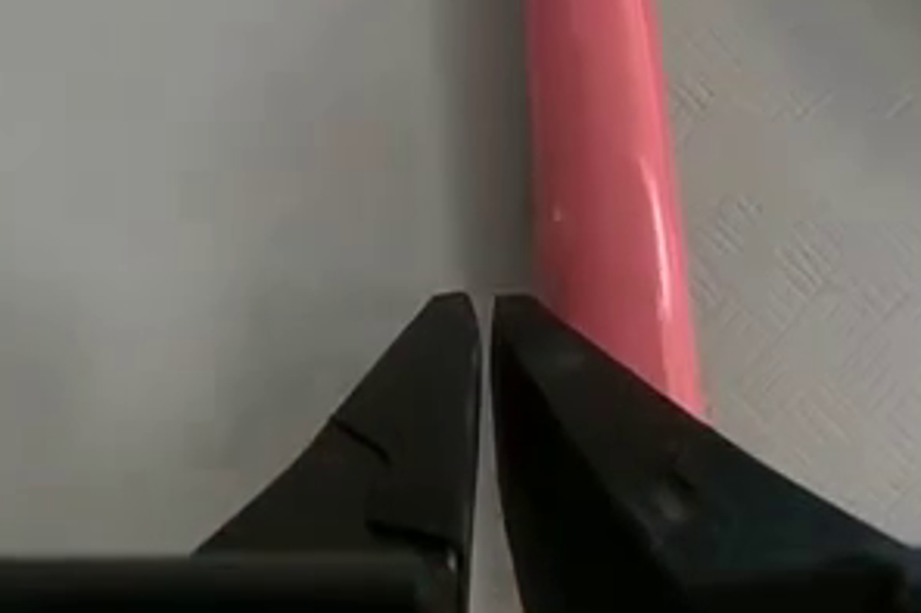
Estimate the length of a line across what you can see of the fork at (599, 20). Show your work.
Physical size ~ 1.4 cm
Opposite edges: (528, 29), (655, 13)
Size in the image = sqrt((655 - 528)**2 + (29 - 13)**2) = 128 px
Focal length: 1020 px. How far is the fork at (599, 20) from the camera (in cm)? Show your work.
Distance from the camera = focal length * physical size / size in the image = 1020 * 1.4 / 128 = 11.2 cm
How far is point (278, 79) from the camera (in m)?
0.12
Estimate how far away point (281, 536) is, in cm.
6.0
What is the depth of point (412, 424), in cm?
7.5
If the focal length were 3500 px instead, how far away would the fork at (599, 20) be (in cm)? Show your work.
Distance from the camera = focal length * physical size / size in the image = 3500 * 1.4 / 128 = 38.3 cm
